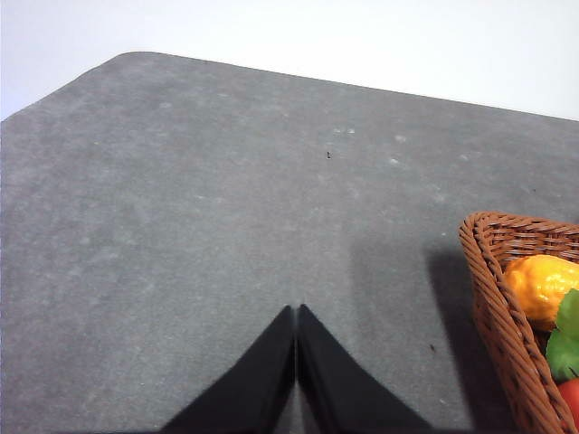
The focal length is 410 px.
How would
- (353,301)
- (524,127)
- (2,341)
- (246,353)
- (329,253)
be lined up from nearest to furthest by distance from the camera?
(246,353), (2,341), (353,301), (329,253), (524,127)

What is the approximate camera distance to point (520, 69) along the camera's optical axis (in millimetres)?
694

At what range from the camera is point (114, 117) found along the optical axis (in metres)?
0.48

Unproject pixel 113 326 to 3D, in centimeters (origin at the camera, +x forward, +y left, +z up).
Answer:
(24.8, 11.3, -6.6)

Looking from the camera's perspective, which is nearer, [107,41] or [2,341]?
[2,341]

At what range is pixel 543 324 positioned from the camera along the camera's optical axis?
25.3cm

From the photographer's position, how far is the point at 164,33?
69.3 cm

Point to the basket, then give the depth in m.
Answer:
(507, 306), 0.216 m

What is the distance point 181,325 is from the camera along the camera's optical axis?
0.26 m

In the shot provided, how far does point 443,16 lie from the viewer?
2.145 feet

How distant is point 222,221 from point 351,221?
0.383 feet

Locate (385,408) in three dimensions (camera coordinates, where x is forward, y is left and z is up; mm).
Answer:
(74, -15, -34)

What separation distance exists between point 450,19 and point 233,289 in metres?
0.59

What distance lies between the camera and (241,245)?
1.071 feet

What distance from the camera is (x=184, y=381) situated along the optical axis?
0.744 ft

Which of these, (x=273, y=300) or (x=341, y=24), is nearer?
(x=273, y=300)

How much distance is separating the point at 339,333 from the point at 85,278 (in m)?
0.17

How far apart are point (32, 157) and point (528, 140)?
0.64 meters
